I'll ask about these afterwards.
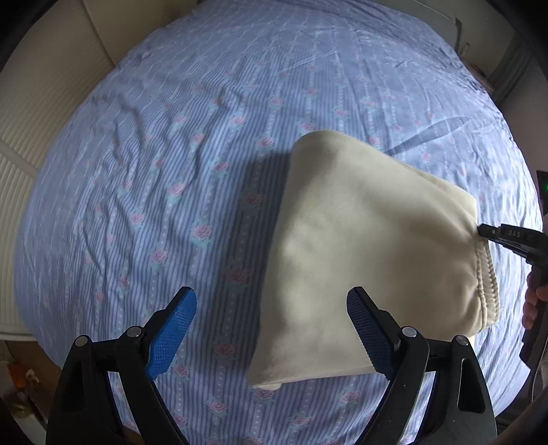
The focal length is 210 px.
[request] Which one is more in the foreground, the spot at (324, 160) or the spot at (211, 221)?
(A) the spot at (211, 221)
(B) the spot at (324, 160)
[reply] (B) the spot at (324, 160)
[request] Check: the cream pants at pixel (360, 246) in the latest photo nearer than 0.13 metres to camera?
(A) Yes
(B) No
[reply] (B) No
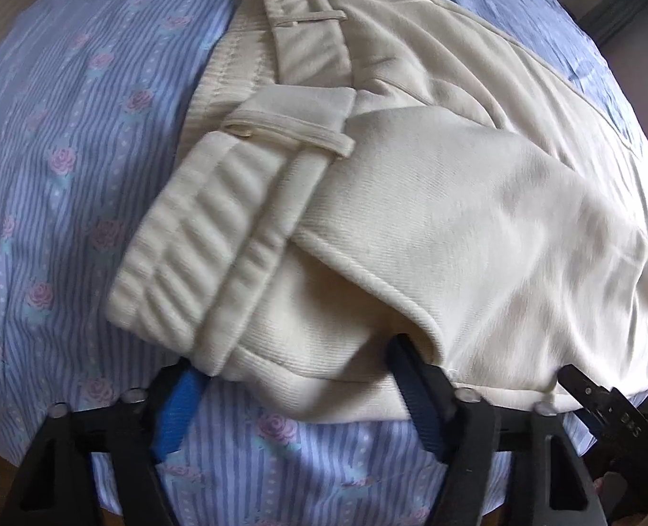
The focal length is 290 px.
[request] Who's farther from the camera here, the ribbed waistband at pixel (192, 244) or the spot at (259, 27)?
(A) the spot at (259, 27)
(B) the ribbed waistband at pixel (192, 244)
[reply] (A) the spot at (259, 27)
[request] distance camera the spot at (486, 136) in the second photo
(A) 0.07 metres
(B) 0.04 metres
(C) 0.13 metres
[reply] (C) 0.13 metres
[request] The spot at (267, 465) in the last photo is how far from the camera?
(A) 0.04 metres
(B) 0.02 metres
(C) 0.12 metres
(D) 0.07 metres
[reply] (C) 0.12 metres
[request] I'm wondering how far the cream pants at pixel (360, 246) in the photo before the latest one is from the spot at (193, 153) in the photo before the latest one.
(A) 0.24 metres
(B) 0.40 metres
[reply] (A) 0.24 metres
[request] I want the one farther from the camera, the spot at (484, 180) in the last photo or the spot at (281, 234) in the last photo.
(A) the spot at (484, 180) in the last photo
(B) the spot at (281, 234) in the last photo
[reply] (A) the spot at (484, 180) in the last photo
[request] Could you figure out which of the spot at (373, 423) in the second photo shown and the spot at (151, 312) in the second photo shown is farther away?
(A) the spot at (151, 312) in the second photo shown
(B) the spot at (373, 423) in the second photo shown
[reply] (B) the spot at (373, 423) in the second photo shown
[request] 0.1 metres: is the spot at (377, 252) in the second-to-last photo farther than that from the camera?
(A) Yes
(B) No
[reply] (A) Yes
